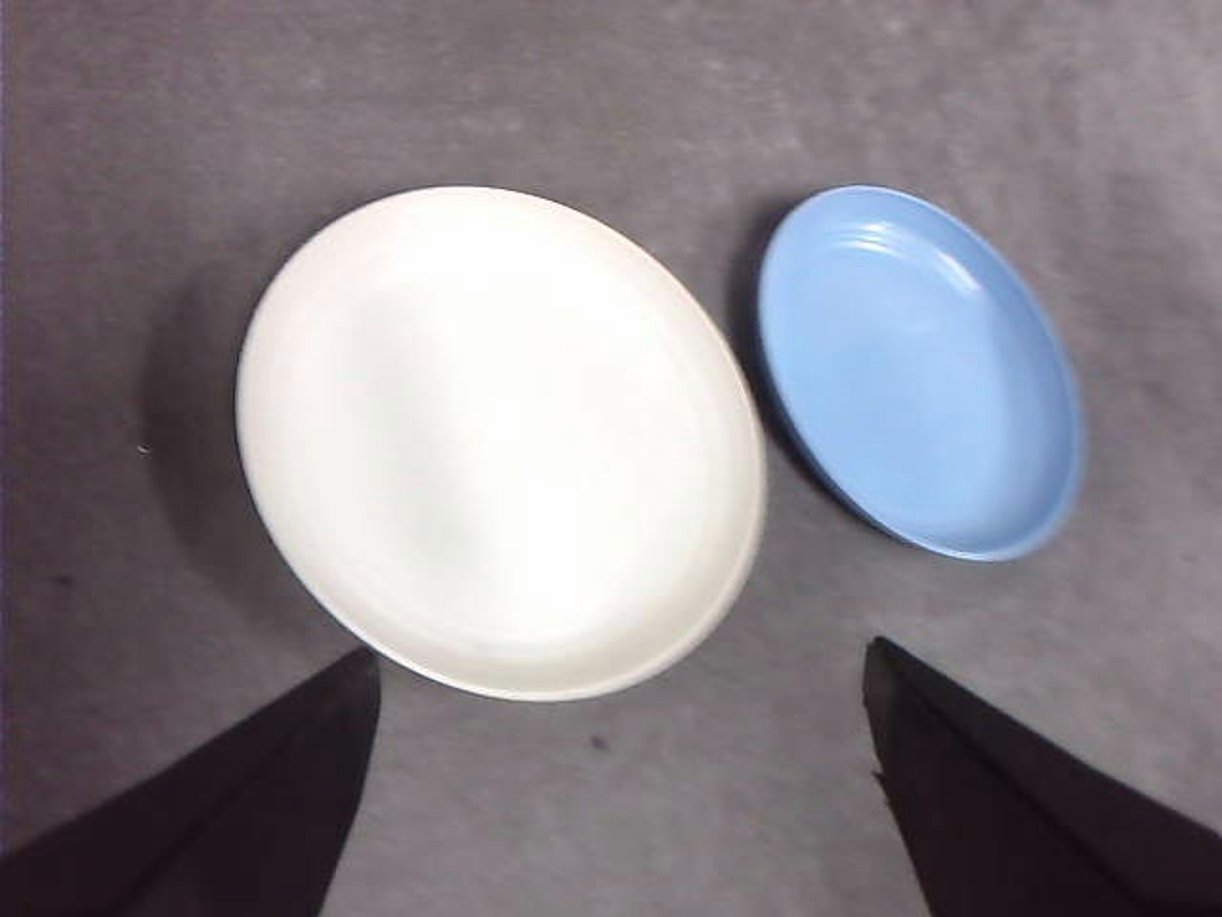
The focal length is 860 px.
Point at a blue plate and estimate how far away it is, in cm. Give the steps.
Location: (923, 377)
Edges: (828, 191), (1011, 557)
Apparent size = sqrt((1011 - 828)^2 + (557 - 191)^2) = 409 px
Real size: about 20.5 cm
Distance from the camera = focal length * real size / apparent size = 860 * 20.5 / 409 = 43.1 cm
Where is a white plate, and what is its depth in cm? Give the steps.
Location: (499, 428)
Edges: (304, 247), (697, 640)
Apparent size = sqrt((697 - 304)^2 + (640 - 247)^2) = 556 px
Real size: about 20.4 cm
Distance from the camera = focal length * real size / apparent size = 860 * 20.4 / 556 = 31.6 cm
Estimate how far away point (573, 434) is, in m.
0.359
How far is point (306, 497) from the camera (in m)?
0.297
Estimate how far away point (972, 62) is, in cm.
60.0
